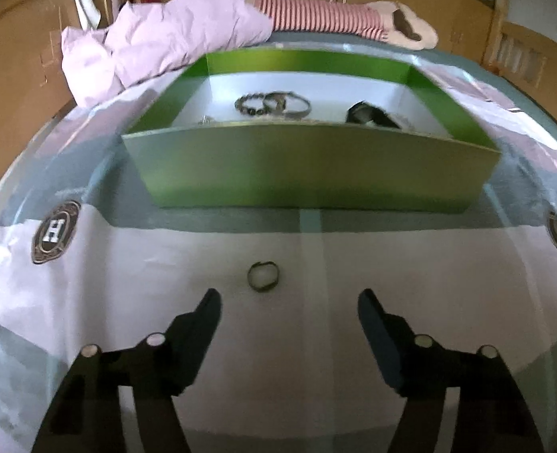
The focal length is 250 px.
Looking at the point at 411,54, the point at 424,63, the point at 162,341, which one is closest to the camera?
the point at 162,341

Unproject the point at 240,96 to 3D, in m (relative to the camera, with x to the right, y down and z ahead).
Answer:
(-0.052, -0.173, 0.292)

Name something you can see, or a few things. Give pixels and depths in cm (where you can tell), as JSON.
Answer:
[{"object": "plaid bedsheet", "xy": [447, 295], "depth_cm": 13.5}, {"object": "pink quilt", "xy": [159, 43], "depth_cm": 36.9}, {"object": "green box", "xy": [311, 167], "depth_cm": 15.0}, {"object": "small dark ring", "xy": [262, 277]}, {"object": "striped plush toy", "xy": [327, 15]}]

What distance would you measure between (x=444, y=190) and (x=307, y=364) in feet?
0.518

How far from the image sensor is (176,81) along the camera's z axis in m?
0.191

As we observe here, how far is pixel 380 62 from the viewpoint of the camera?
24.6 cm

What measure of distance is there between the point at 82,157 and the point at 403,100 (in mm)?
439

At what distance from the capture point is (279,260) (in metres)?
0.156

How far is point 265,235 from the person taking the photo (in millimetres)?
168

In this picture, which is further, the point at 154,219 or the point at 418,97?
the point at 418,97

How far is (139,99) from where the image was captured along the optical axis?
1.068 ft

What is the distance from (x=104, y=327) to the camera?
0.121 m

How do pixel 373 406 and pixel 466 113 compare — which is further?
pixel 466 113

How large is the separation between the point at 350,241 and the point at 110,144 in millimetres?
269

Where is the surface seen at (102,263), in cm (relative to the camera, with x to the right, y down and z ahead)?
(-13.3, 2.7, 14.9)

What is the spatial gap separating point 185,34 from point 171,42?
3.9cm

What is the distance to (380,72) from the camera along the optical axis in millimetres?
257

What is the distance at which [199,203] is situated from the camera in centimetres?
17.9
